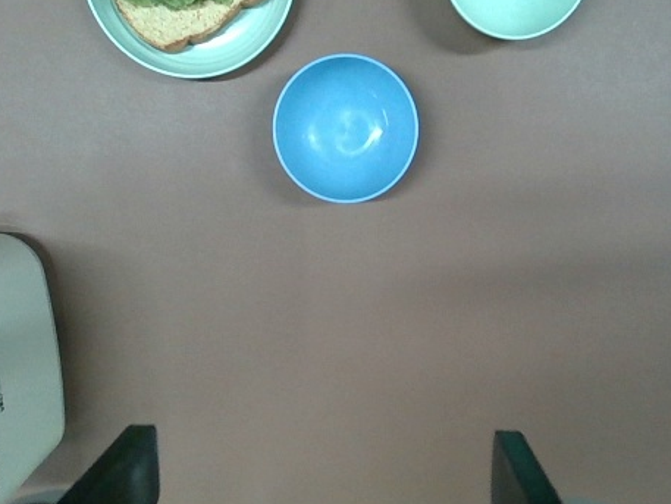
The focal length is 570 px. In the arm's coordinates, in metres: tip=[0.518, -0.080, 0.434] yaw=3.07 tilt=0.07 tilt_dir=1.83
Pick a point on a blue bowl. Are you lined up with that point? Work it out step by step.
Blue bowl: pixel (345, 122)
Going straight down, the gripper lands at: (342, 240)
Gap right in the image: about 0.005 m
Gap up in the image: about 0.121 m
Image right, in the arm's axes = (cos(yaw), sin(yaw)) = (cos(3.07), sin(3.07)) = (-0.997, 0.072)
Image up, in the arm's axes = (-sin(yaw), cos(yaw)) = (-0.072, -0.997)
Move = gap right * image right + gap up * image up = 0.005 * (-0.997, 0.072) + 0.121 * (-0.072, -0.997) = (-0.014, -0.120) m
Target = tip + move = (0.518, -0.080) + (-0.014, -0.120) = (0.504, -0.200) m
Distance to move = sqrt((-0.014)^2 + (-0.120)^2) = 0.121 m
Lined up (within 0.02 m)? 0.121 >= 0.02, so no
